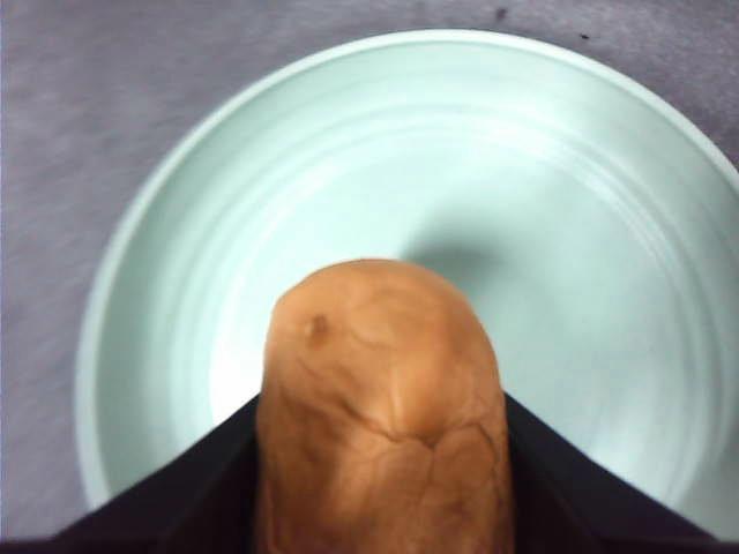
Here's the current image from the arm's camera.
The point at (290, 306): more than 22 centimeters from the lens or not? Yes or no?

No.

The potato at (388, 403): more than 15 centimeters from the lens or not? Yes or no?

No.

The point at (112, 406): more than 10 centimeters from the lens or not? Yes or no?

Yes.

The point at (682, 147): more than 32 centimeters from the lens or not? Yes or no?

No.

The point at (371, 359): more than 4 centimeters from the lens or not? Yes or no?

Yes.

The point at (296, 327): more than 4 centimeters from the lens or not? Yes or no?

Yes.

